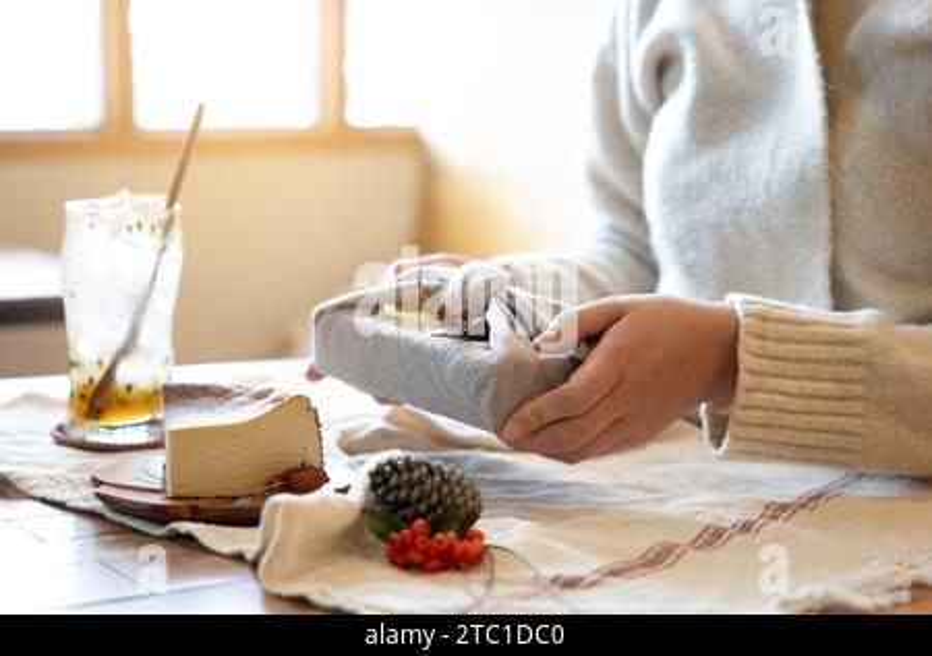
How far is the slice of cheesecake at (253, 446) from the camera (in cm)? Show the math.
Opposite edges: (165, 472), (322, 432)
True span ≈ 8.7 cm
Span in the image = √((322 - 165)² + (472 - 432)²) = 162 px
Focal length ≈ 1960 px
Depth = focal length · true span / span in the image = 1960 · 8.7 / 162 = 105.3 cm
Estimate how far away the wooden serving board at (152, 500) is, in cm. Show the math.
Opposite edges: (93, 473), (259, 520)
True span ≈ 9.2 cm
Span in the image = √((259 - 93)² + (520 - 473)²) = 173 px
Depth = focal length · true span / span in the image = 1960 · 9.2 / 173 = 104.2 cm
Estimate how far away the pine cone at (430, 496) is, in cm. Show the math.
Opposite edges: (364, 498), (482, 498)
True span ≈ 5.9 cm
Span in the image = 482 - 364 = 118 px
Depth = focal length · true span / span in the image = 1960 · 5.9 / 118 = 98.0 cm
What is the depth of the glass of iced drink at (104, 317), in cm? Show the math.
Opposite edges: (125, 189), (115, 449)
True span ≈ 16.6 cm
Span in the image = √((125 - 115)² + (449 - 189)²) = 260 px
Depth = focal length · true span / span in the image = 1960 · 16.6 / 260 = 125.1 cm
